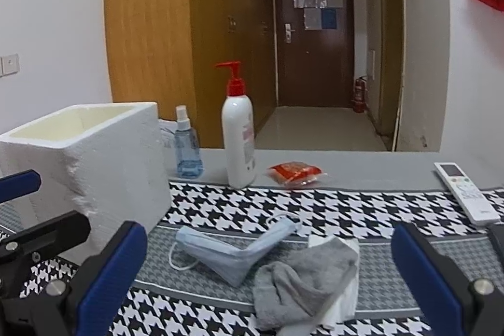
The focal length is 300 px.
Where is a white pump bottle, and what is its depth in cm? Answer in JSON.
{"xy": [239, 144], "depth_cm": 44.9}
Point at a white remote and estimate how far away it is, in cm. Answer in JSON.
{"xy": [466, 192], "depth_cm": 37.2}
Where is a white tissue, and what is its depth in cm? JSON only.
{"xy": [345, 303], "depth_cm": 23.8}
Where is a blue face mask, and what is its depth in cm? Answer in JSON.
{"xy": [234, 252], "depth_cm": 26.6}
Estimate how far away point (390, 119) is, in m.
2.74
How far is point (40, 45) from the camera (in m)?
1.04
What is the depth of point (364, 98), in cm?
361.7
